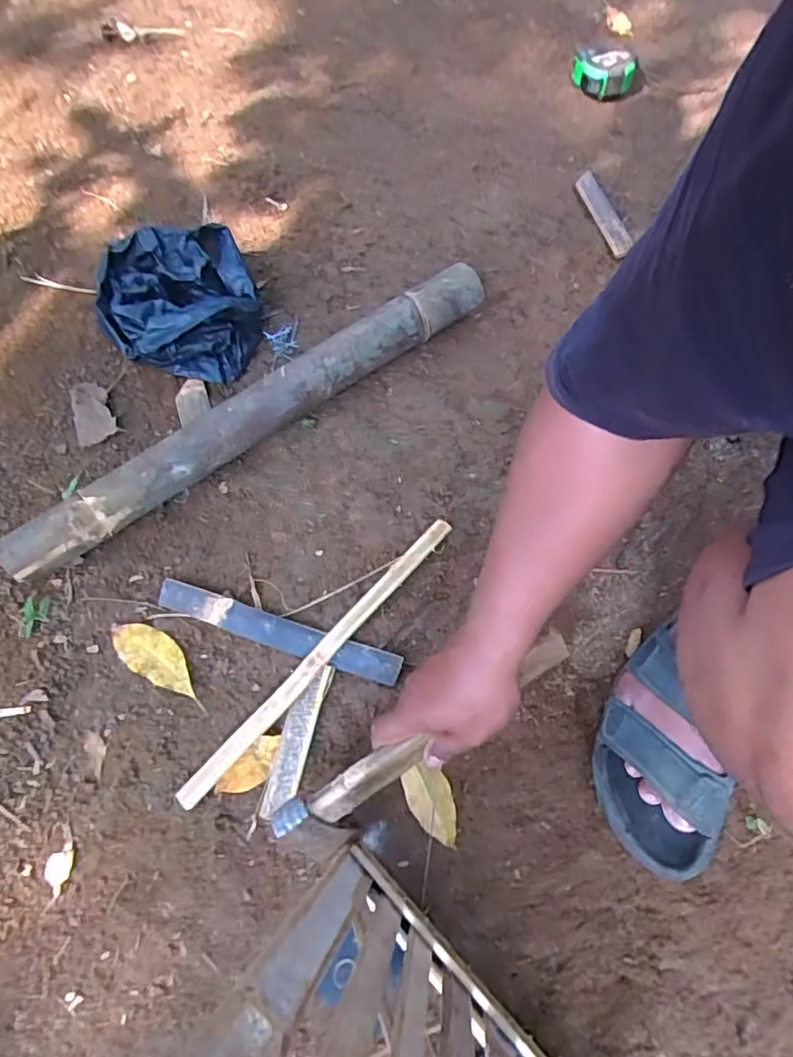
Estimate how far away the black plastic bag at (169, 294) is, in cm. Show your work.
Opposite edges: (95, 303), (262, 303)
True size ≈ 18.7 cm
Size in the image = 262 − 95 = 167 px
Focal length ≈ 590 px
Depth = focal length × true size ÷ size in the image = 590 × 18.7 ÷ 167 = 66.1 cm
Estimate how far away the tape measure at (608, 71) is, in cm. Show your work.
Opposite edges: (570, 74), (636, 74)
True size ≈ 9.3 cm
Size in the image = 636 − 570 = 66 px
Depth = focal length × true size ÷ size in the image = 590 × 9.3 ÷ 66 = 83.1 cm
